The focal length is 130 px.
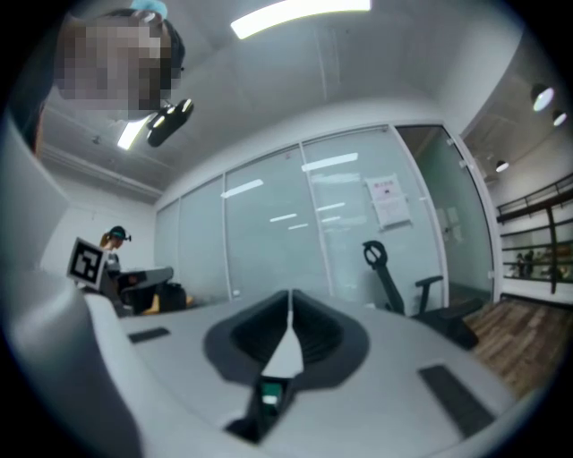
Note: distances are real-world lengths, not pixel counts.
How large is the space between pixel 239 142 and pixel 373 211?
1991 mm

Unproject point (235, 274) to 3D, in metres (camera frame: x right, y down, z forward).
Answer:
(-0.615, 0.534, 1.393)

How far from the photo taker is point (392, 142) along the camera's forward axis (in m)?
1.118

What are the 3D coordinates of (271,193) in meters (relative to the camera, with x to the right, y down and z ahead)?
(-0.200, -0.353, 1.424)

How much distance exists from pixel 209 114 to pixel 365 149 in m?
2.608

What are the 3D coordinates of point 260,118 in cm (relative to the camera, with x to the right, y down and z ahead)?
(-44.8, -165.1, 171.7)

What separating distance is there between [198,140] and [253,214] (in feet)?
7.613

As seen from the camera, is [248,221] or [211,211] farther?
[211,211]

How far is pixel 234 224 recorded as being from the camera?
1.511 m

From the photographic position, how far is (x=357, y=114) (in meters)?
1.278

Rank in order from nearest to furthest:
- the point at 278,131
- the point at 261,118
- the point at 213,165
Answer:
the point at 278,131, the point at 261,118, the point at 213,165

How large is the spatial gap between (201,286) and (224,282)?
449 mm

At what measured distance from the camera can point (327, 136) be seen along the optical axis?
1.339 meters

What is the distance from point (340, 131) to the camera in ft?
4.216

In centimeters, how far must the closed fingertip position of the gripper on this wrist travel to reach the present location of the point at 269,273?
125.6

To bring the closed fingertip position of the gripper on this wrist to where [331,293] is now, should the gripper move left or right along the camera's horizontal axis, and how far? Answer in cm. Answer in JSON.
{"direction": "right", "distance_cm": 36.6}

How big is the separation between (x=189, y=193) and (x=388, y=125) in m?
3.024

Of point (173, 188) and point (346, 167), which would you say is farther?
point (173, 188)

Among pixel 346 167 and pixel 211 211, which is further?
pixel 211 211

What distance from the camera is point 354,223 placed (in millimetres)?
1129

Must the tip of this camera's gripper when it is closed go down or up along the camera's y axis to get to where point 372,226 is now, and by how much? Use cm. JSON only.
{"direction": "up", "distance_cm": 4.9}

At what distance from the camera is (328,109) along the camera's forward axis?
140.8 cm

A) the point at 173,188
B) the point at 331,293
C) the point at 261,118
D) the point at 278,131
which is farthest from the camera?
the point at 173,188

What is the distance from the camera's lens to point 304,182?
132.9 cm

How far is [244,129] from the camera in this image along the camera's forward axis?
1780mm

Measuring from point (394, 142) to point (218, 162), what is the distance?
2366 mm

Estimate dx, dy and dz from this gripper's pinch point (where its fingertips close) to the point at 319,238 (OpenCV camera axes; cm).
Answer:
(26.6, 5.6, 108.5)
